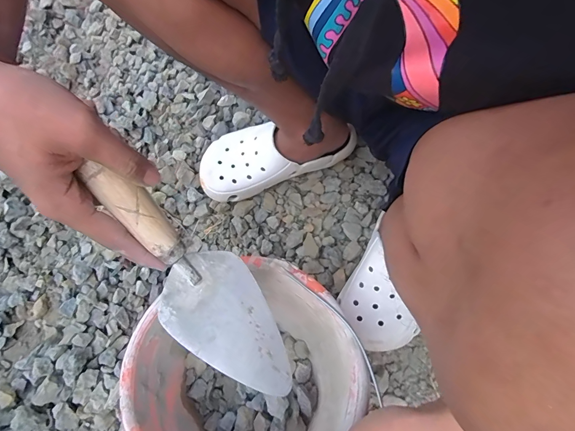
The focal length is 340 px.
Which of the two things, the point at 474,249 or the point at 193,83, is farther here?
the point at 193,83

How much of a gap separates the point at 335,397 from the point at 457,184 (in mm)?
305

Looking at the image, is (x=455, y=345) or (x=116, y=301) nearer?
(x=455, y=345)

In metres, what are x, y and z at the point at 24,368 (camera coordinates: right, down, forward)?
(-0.367, 0.213, 0.429)

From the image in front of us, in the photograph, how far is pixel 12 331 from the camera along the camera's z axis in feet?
1.549

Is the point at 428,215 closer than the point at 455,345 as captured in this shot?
No

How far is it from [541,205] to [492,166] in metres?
0.032

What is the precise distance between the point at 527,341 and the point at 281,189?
0.514 metres

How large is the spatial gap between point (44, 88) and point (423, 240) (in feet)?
0.681

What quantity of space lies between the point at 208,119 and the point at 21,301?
428mm

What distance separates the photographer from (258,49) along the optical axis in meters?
0.290

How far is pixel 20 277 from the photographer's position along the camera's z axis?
500 millimetres

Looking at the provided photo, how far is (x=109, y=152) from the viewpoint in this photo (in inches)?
7.50

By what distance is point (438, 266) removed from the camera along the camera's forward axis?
0.137 m

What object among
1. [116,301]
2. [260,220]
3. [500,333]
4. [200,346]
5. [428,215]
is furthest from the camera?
[260,220]

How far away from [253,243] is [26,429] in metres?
0.400

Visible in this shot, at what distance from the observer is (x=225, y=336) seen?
309 millimetres

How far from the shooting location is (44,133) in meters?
0.170

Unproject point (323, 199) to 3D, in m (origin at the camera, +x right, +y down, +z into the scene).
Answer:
(0.058, -0.027, 0.587)

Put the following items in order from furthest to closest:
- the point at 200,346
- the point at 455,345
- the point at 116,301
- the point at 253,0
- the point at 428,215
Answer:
1. the point at 116,301
2. the point at 200,346
3. the point at 253,0
4. the point at 428,215
5. the point at 455,345

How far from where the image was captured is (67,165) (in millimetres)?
190

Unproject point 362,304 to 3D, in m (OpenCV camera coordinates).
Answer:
(0.100, 0.121, 0.471)

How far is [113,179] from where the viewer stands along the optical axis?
0.214 m
